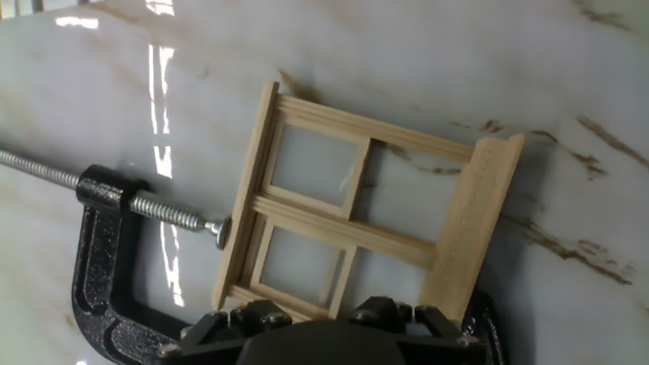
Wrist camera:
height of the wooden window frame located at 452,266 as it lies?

Its top is 24 mm up.

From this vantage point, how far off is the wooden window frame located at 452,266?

250 mm from the camera.

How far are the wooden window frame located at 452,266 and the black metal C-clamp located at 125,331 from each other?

Estimated: 227 mm.

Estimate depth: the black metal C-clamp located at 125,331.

That's 320 mm.

